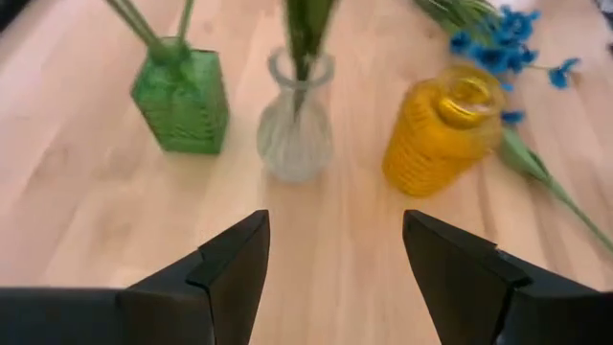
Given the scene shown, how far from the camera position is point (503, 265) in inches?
2.58

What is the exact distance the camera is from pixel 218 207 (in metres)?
0.25

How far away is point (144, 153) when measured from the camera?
264 millimetres

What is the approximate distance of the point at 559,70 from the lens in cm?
36.3

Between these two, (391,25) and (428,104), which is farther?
(391,25)

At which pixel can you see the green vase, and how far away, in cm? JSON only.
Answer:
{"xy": [181, 101], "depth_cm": 21.4}

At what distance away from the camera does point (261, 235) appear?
9.1cm

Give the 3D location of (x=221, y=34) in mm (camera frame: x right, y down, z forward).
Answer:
(-98, -159, 347)

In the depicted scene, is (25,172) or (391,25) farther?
(391,25)

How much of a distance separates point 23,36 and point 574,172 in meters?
0.57

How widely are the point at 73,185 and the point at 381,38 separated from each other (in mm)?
345

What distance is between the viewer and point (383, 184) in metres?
0.27

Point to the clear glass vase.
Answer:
(297,125)

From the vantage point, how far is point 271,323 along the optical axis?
20.9 cm

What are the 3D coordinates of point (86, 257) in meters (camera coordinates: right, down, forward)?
(-0.159, 0.058, 0.219)

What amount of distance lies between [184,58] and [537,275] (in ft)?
0.77

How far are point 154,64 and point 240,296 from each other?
0.619 ft

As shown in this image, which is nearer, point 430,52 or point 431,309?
point 431,309

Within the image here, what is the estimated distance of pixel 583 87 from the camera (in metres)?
0.35
